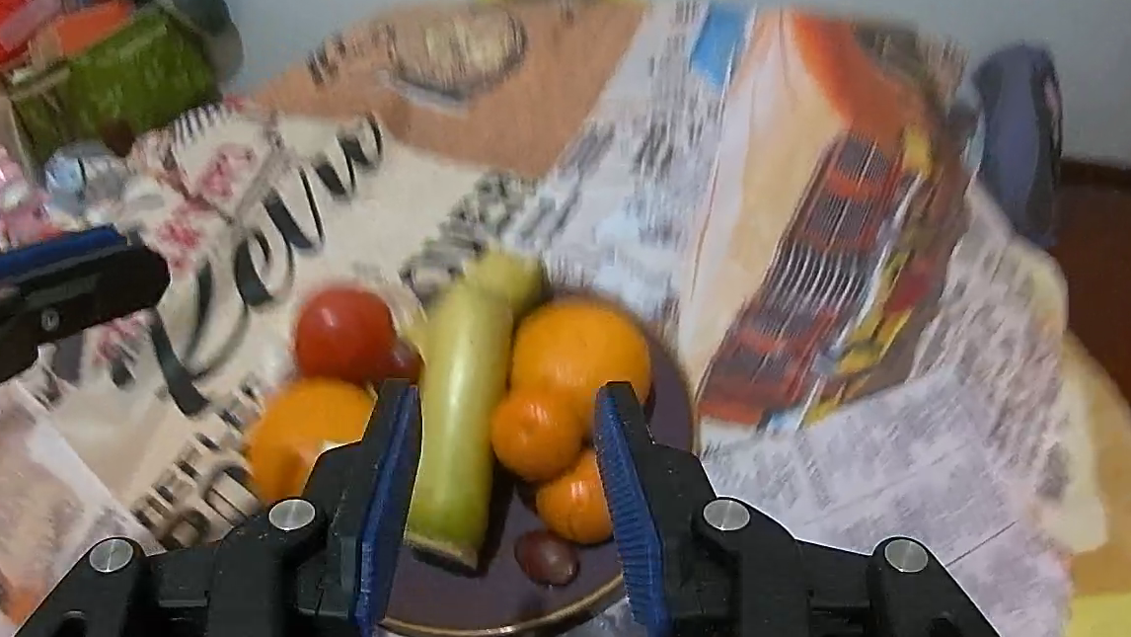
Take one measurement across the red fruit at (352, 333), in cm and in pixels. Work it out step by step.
Physical size ≈ 4.9 cm
Opposite edges: (292, 350), (394, 323)
Size in the image = √((394 - 292)² + (350 - 323)²) = 106 px
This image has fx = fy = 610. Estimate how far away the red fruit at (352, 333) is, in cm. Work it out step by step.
Distance from the camera = focal length × physical size / size in the image = 610 × 4.9 / 106 = 28.2 cm
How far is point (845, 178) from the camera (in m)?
0.358
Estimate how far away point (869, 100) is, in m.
0.402
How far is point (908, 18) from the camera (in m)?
1.063
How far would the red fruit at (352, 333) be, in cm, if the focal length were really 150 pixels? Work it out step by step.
Distance from the camera = focal length × physical size / size in the image = 150 × 4.9 / 106 = 6.9 cm
